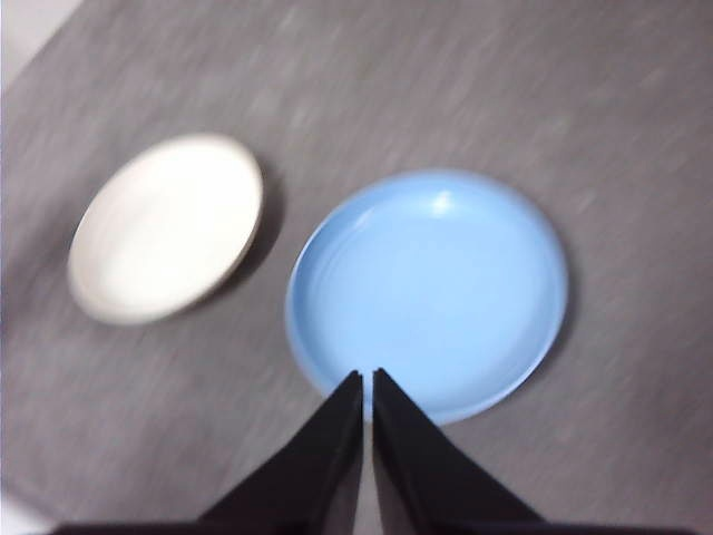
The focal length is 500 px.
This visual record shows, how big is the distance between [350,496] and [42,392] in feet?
1.484

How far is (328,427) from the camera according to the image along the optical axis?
9.2 cm

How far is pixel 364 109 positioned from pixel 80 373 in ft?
1.172

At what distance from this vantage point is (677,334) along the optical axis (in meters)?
0.321

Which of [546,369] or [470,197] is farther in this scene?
[470,197]

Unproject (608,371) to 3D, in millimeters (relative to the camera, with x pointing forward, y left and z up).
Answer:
(322, -155, -68)

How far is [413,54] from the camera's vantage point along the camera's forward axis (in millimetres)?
516

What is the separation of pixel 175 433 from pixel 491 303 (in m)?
0.260

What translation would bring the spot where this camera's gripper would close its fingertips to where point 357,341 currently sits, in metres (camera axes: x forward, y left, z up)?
(0.254, 0.007, -0.027)

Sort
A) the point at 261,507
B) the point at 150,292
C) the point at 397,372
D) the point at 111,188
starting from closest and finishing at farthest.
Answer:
the point at 261,507
the point at 397,372
the point at 150,292
the point at 111,188

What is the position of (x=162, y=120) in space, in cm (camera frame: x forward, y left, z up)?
(58.8, 23.7, 16.9)

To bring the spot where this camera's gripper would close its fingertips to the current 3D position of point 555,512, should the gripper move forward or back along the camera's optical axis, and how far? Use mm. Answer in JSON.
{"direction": "forward", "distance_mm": 171}

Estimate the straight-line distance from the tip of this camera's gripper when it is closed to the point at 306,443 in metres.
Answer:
0.038

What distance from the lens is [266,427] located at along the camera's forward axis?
14.57 inches

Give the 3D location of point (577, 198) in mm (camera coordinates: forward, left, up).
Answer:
(387, -163, 52)

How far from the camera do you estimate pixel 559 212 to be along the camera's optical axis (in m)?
0.386

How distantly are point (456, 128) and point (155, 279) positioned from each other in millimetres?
307

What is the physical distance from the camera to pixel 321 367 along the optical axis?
363mm

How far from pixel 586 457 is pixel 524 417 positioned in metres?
0.041

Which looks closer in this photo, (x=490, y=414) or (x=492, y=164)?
(x=490, y=414)

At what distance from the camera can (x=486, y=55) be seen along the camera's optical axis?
486mm

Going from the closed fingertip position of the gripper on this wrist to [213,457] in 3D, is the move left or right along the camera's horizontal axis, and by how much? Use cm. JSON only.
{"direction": "left", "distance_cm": 11.3}

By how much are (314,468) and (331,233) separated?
0.342 metres

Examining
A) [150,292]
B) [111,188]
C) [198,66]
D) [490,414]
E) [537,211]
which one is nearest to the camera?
[490,414]

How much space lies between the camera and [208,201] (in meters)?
0.486

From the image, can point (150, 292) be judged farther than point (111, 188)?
No

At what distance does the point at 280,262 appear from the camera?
438mm
